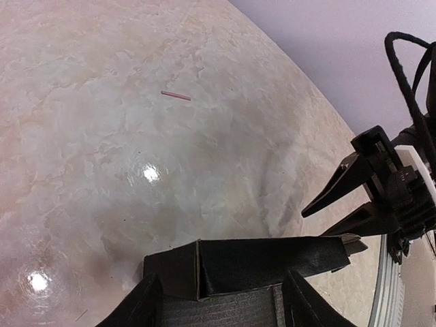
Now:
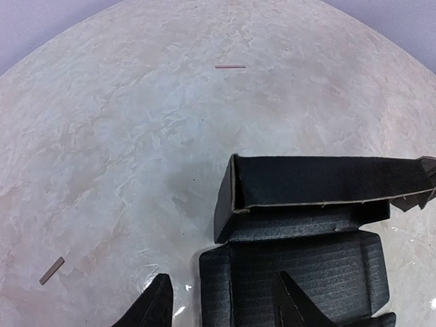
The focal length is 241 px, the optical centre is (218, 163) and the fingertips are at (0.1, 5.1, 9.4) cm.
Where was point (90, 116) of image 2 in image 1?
[19, 116]
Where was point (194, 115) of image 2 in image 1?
[132, 145]
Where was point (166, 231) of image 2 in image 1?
[94, 273]
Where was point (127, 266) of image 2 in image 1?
[53, 307]
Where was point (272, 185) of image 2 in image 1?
[231, 272]
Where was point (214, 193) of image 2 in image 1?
[145, 238]
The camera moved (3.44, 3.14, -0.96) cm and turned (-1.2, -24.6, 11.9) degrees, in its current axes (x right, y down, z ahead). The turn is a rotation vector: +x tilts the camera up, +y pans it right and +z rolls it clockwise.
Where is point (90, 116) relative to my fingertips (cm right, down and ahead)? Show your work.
In image 1: (19, 116)
Lens distortion: too large to triangulate
Depth ≈ 21.3 cm
Right of the camera ≈ -12.7 cm
Down from the camera ≈ -4.7 cm
Offset = (right, down, depth) - fingertips = (-12.7, -4.7, 21.3) - (0.1, 5.1, 9.4) = (-12.8, -9.8, 11.9) cm
If I closed now, would that point be between the fingertips? no
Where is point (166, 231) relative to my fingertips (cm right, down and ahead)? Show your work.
In image 1: (94, 273)
Lens distortion: too large to triangulate
Depth ≈ 16.8 cm
Right of the camera ≈ -3.8 cm
Down from the camera ≈ 4.9 cm
Offset = (right, down, depth) - fingertips = (-3.8, 4.9, 16.8) - (0.1, 5.1, 9.4) = (-3.9, -0.2, 7.4) cm
If I closed now, would that point be between the fingertips? no
